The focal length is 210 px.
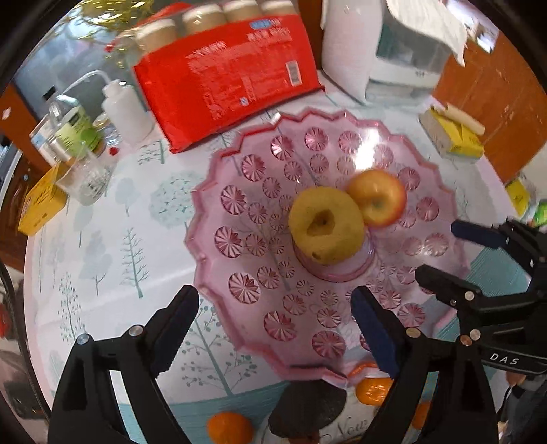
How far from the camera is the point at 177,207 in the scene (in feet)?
0.803

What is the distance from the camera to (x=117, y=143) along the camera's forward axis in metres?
0.300

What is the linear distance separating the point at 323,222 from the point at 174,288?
16.9 centimetres

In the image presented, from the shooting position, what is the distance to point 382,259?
21.0 centimetres

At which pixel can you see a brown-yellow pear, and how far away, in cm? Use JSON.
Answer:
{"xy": [324, 226], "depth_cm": 16.8}

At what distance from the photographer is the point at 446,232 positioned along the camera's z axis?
168 mm

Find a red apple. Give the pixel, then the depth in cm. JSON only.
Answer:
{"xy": [377, 197], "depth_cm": 17.1}

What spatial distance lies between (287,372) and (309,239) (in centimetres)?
10.4

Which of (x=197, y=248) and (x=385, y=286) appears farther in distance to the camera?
(x=385, y=286)

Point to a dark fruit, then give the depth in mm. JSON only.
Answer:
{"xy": [308, 409], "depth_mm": 119}

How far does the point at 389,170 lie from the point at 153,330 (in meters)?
0.269

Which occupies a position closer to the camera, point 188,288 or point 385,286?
point 188,288

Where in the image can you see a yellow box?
[40,208]

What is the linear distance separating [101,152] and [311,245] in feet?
1.395

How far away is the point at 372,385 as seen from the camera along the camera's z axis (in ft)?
0.455

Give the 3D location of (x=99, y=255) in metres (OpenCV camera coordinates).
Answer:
(-0.243, 0.034, 0.221)

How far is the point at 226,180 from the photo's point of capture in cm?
19.3

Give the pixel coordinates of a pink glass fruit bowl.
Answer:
(260, 293)

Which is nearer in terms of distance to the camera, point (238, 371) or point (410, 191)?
point (238, 371)

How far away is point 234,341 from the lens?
0.413ft

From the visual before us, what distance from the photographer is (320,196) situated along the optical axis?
16.9 cm

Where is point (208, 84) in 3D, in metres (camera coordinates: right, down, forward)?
(-0.082, -0.189, 0.214)
